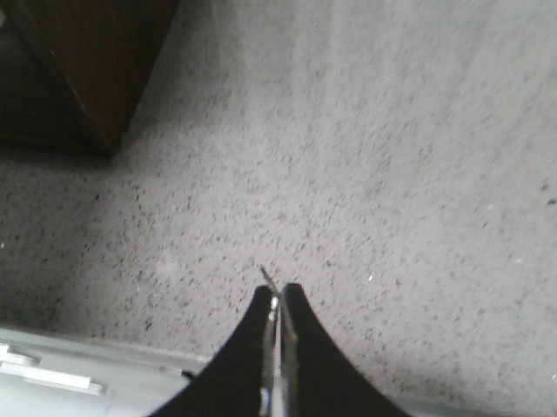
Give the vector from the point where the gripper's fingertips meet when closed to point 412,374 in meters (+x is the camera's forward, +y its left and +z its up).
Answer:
(0.115, -0.070, -0.063)

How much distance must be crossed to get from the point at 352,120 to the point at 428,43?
0.108 meters

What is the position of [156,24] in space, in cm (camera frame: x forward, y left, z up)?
(35.0, 10.2, 14.3)

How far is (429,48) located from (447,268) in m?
0.196

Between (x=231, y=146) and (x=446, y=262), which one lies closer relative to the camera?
(x=446, y=262)

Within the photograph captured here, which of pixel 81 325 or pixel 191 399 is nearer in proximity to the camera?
pixel 191 399

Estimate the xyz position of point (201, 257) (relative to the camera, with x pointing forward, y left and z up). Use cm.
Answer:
(27.0, 5.1, -3.7)

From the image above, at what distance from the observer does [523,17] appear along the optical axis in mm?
375

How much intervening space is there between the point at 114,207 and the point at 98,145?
0.045 m

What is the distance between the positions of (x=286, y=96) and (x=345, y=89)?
4.7 centimetres

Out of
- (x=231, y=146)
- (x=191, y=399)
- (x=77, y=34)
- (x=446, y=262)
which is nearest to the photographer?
(x=191, y=399)

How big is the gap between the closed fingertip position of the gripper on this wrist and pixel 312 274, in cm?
14.7

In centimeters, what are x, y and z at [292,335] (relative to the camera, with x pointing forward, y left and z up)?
(8.7, -0.2, -2.8)

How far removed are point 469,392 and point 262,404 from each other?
8.03 inches

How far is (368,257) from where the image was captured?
0.267 meters

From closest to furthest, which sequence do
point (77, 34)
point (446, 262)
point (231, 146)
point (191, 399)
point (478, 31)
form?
point (191, 399), point (77, 34), point (446, 262), point (231, 146), point (478, 31)

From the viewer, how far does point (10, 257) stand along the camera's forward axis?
0.273 m

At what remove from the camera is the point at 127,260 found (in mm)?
270

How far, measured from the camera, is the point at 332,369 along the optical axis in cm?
7.6

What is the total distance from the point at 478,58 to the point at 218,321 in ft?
0.951

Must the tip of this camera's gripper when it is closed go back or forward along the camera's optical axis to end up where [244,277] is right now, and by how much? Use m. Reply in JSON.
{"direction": "forward", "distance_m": 0.145}

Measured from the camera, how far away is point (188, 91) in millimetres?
342

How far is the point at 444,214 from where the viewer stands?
0.922 ft

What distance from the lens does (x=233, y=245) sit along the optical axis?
0.897ft

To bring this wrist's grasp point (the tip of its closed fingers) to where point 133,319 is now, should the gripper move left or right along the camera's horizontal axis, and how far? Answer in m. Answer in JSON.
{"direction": "left", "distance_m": 0.087}

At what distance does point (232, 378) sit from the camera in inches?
2.86

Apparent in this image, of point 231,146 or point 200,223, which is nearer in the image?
point 200,223
